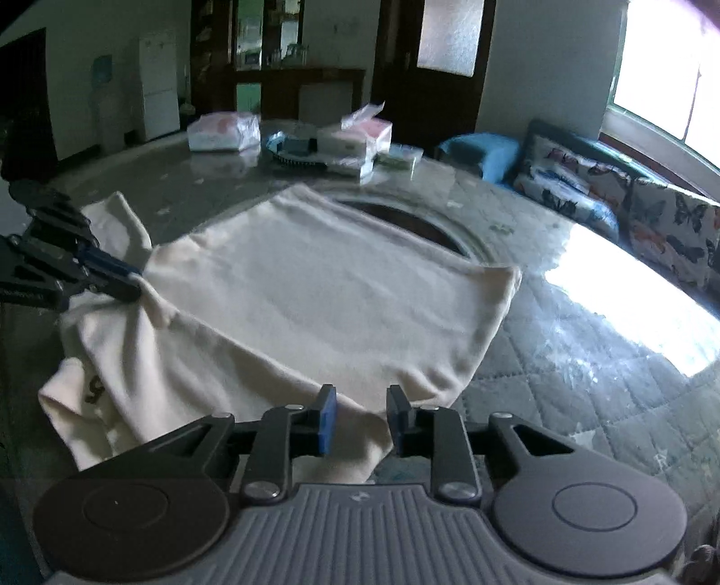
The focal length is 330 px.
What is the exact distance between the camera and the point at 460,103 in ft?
6.417

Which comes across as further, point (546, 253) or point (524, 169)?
point (524, 169)

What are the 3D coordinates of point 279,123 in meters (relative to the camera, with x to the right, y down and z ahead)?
(-0.199, -0.462, 0.711)

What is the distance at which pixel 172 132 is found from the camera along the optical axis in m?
3.290

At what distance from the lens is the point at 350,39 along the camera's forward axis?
1964mm

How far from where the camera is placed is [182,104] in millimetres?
3341

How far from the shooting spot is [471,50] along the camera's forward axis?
5.893ft

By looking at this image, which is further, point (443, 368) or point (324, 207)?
point (324, 207)

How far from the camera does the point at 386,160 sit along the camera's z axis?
512mm

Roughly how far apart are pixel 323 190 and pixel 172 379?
0.319 m

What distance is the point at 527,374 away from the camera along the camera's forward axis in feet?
0.713

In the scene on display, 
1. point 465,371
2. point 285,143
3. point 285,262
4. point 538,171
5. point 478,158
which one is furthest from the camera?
point 538,171

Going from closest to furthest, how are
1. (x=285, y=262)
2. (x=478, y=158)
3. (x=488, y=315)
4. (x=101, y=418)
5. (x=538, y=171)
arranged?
1. (x=101, y=418)
2. (x=488, y=315)
3. (x=285, y=262)
4. (x=478, y=158)
5. (x=538, y=171)

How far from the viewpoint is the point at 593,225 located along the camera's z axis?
1254 millimetres

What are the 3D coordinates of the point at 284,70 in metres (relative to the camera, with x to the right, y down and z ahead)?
(-0.544, -1.722, 1.877)

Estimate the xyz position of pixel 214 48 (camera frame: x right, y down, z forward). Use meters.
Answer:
(-1.862, -3.370, 2.952)

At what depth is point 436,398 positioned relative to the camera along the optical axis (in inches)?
7.44

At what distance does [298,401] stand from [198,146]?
58.9cm

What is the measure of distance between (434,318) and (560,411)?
11.9 cm

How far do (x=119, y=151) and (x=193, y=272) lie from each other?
4.292 meters

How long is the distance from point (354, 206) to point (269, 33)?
11.548 feet

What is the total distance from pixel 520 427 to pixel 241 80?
9.542ft

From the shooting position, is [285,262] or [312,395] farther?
[285,262]
